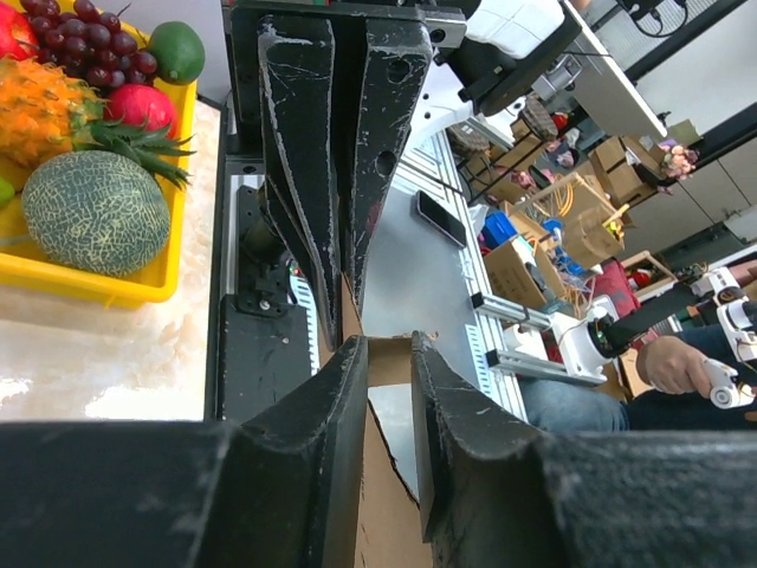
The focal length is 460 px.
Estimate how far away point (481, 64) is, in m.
0.463
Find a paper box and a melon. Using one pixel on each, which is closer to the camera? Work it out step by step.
Paper box: at (513, 284), depth ≈ 257.1 cm
Melon: at (96, 210), depth ≈ 38.0 cm
Comparison: 38.0 < 257.1
Closer to the camera: melon
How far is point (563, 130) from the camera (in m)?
4.427
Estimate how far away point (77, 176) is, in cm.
38.0
